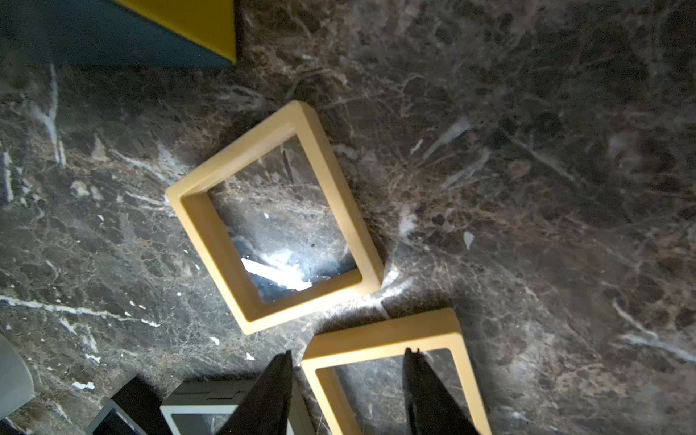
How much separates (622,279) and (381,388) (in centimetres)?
13.5

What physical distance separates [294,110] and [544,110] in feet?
0.342

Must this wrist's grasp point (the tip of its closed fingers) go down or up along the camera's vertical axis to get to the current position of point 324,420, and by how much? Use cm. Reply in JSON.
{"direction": "down", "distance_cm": 8.2}

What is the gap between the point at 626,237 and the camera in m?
0.106

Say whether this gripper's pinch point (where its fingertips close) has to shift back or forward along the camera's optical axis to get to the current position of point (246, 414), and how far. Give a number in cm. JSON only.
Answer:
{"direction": "back", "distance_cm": 3.2}

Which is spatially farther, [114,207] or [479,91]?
[114,207]

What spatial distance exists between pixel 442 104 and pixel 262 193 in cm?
10.2

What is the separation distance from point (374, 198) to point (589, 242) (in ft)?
0.322

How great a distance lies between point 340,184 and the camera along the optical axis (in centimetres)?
11.7

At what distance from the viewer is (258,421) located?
2.45 inches

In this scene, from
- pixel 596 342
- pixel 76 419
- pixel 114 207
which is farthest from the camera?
pixel 76 419

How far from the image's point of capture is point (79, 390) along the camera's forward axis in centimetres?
24.2

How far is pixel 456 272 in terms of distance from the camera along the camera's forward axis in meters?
0.126

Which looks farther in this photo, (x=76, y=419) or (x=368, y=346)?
(x=76, y=419)

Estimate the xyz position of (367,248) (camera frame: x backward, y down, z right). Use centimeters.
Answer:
(-11.9, 1.1, 1.1)

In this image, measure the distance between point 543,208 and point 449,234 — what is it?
1.60 inches

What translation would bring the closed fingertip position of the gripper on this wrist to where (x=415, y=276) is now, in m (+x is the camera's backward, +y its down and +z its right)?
(-0.037, -0.024, 0.038)

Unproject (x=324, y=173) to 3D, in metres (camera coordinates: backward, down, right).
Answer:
(-0.110, -0.021, -0.009)

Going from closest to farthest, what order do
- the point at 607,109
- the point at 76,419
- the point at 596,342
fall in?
the point at 607,109 → the point at 596,342 → the point at 76,419

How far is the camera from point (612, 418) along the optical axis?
12.7cm

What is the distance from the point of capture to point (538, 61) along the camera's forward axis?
0.097 meters

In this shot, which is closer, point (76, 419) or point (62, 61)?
point (62, 61)

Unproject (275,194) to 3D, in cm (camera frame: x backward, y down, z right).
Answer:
(-13.8, -1.5, -3.9)

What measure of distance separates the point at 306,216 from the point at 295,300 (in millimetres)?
46

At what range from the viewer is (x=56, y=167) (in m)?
0.171

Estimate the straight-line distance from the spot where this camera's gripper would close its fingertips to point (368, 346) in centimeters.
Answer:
3.7

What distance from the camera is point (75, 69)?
5.77 inches
